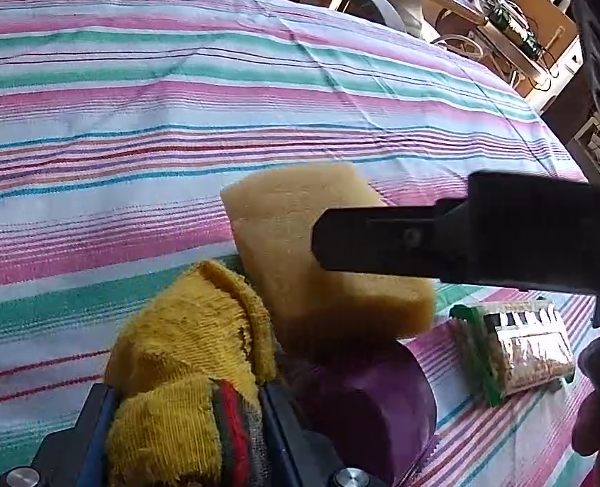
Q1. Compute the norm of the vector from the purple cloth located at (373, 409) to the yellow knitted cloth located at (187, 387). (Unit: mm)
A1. My estimate is 60 mm.

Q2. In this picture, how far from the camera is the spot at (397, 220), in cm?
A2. Approximately 11.4 cm.

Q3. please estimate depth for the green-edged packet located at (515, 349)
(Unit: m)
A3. 0.208 m, roughly.

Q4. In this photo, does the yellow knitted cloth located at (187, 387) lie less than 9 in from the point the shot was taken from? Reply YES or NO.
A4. YES.

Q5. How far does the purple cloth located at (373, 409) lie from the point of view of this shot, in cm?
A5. Roughly 12.4 cm from the viewpoint.

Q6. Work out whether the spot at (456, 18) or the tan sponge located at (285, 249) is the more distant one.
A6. It's the spot at (456, 18).

